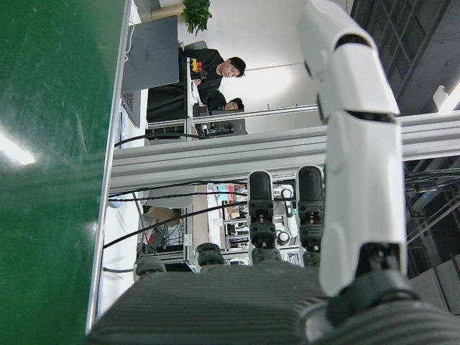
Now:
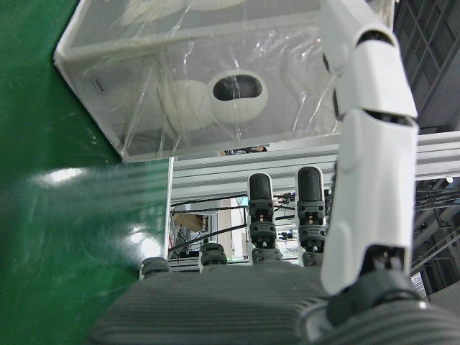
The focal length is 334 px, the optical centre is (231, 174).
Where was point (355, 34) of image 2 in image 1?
moved
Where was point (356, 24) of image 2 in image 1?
moved
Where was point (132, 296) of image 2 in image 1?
on the gripper
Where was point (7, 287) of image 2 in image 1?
out of view
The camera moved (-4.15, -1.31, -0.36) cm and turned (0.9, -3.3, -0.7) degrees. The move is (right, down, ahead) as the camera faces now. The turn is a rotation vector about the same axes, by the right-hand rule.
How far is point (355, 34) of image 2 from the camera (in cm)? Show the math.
Same point in image 1: it moved, so can't triangulate
Estimated depth ≈ 9.6 cm
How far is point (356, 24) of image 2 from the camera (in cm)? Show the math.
Same point in image 1: it moved, so can't triangulate
Estimated depth ≈ 9.7 cm
